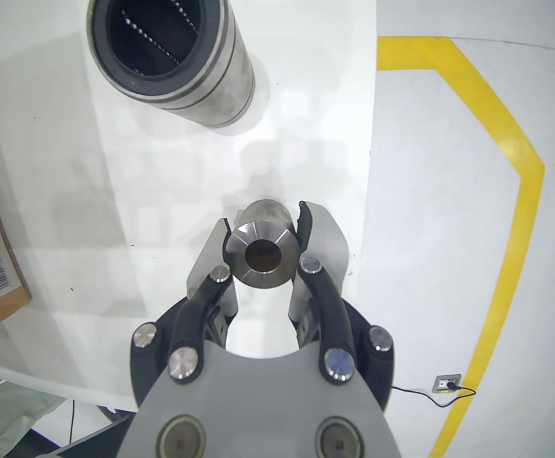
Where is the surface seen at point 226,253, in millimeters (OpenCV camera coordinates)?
(-20, 15, 100)

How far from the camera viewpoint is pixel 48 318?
0.207 metres

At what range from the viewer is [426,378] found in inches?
34.65

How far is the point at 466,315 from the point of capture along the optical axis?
0.777 m

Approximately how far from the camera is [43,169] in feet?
0.510

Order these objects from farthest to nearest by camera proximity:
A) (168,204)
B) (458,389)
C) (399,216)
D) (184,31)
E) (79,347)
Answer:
(458,389), (399,216), (79,347), (168,204), (184,31)

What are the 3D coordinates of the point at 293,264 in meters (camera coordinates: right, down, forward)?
(0.012, 0.021, 0.100)

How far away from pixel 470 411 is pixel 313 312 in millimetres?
1654

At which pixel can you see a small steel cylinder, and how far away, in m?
(263,256), 0.101 m

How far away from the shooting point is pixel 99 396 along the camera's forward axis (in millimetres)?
240

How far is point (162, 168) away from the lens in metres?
0.146

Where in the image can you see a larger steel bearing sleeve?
(174,64)

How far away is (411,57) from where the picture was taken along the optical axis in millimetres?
580

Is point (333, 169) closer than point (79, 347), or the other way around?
point (333, 169)

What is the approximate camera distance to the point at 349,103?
0.122 m

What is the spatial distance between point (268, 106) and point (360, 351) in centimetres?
13.5

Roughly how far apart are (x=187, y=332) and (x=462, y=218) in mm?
947

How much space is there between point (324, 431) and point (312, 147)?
131 millimetres

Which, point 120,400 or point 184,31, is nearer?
point 184,31
